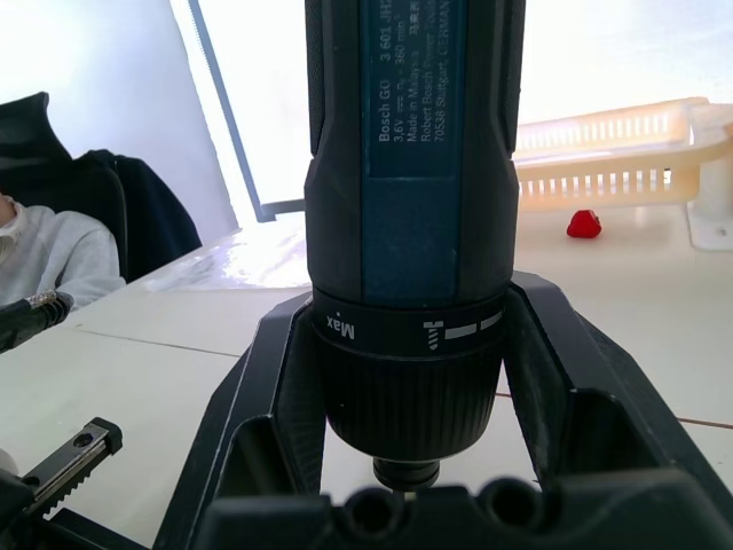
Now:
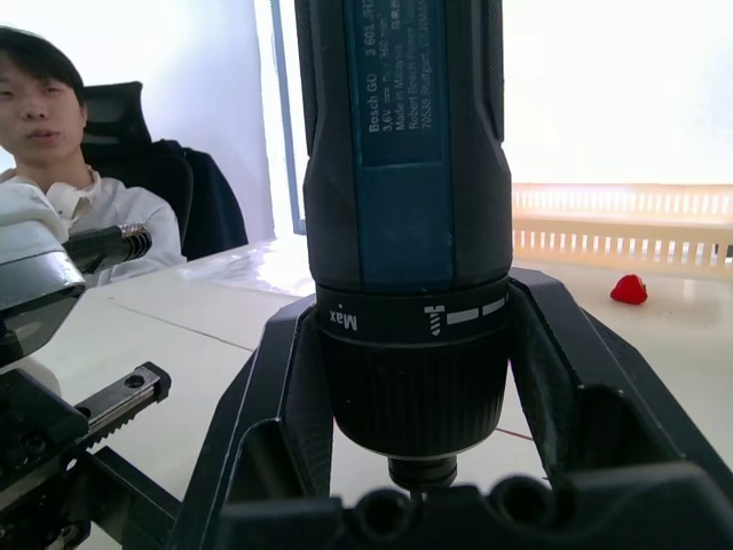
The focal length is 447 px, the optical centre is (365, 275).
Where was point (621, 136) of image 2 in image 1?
[558, 70]
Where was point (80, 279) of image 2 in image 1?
out of view
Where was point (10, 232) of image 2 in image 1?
out of view
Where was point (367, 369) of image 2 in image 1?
on the gripper
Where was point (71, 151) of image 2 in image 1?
out of view
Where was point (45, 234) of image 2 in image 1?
out of view
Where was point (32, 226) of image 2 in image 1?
out of view
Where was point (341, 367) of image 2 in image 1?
on the gripper
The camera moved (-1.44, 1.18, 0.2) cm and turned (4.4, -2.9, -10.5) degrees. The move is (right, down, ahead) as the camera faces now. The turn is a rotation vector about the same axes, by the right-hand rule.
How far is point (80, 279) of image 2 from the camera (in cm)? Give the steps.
In image 1: out of view, so can't triangulate
Depth by eye ≈ 11.0 cm
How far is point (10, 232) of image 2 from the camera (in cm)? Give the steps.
In image 1: out of view, so can't triangulate
Depth by eye ≈ 9.8 cm
